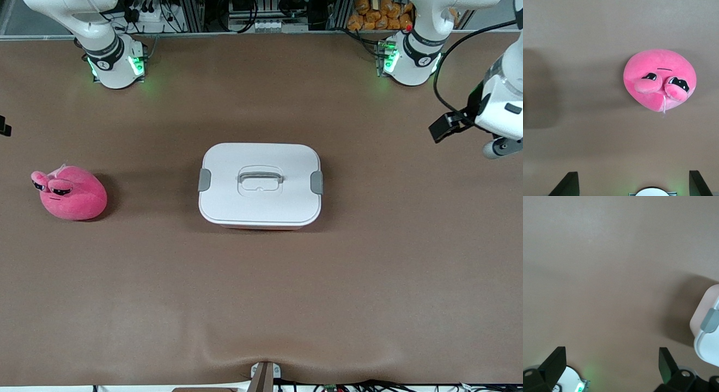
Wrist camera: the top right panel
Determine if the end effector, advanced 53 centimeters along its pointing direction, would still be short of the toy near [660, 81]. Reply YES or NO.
NO.
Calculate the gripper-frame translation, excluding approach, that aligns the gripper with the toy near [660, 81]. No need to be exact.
Right by 4 centimeters and up by 8 centimeters.
